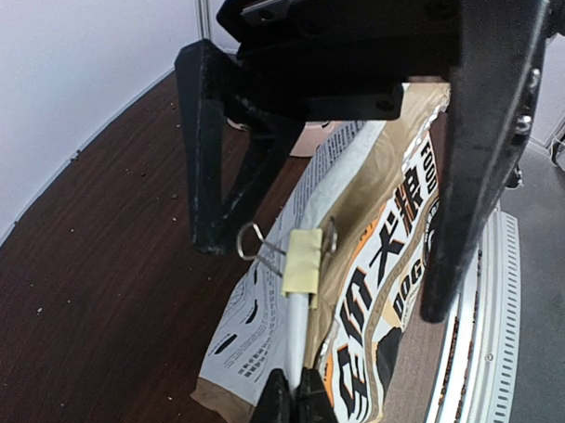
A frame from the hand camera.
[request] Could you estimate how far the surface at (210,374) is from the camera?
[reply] 0.143 m
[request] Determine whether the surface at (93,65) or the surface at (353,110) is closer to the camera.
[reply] The surface at (353,110)
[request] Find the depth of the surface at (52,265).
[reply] 0.386 m
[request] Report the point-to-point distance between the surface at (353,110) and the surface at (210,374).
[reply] 0.143 m
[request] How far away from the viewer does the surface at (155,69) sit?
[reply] 0.684 m
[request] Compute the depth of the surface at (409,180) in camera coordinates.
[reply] 0.205 m
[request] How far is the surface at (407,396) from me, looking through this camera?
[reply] 0.307 m
